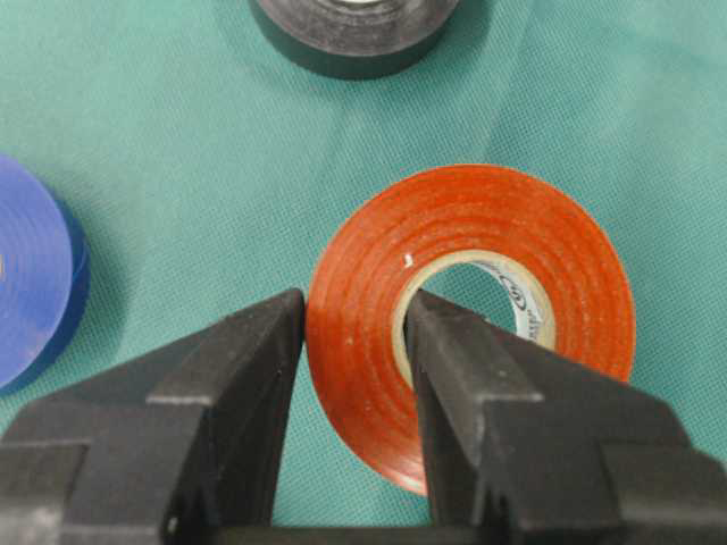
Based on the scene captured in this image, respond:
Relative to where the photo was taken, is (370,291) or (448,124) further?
(448,124)

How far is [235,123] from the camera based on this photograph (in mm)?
226

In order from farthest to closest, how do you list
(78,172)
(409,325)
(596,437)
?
(78,172) → (409,325) → (596,437)

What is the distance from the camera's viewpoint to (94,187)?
0.220 m

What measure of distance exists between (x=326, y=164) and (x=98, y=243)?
2.84 inches

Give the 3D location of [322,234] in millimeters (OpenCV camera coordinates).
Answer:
(-11, -15, 225)

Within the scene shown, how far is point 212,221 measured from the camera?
222mm

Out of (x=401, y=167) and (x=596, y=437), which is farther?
(x=401, y=167)

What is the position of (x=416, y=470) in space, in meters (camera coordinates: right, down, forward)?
(0.011, 0.037, 0.146)

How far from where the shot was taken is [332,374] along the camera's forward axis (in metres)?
0.144

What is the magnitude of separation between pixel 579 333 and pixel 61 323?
13.7cm

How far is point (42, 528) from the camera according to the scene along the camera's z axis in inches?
3.11

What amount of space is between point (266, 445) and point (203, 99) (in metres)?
0.135

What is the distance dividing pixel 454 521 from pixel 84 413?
5.6 cm

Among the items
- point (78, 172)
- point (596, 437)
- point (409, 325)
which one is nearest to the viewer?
point (596, 437)

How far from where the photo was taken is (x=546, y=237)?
0.147 m

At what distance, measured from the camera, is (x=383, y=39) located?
21.6 centimetres

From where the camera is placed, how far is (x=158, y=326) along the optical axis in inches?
8.54

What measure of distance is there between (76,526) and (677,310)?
0.663 feet

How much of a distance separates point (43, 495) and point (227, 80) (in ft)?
0.562

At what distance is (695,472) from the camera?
74mm

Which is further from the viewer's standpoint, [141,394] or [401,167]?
[401,167]

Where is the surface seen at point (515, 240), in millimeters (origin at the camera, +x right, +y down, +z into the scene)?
(31, -9, 145)
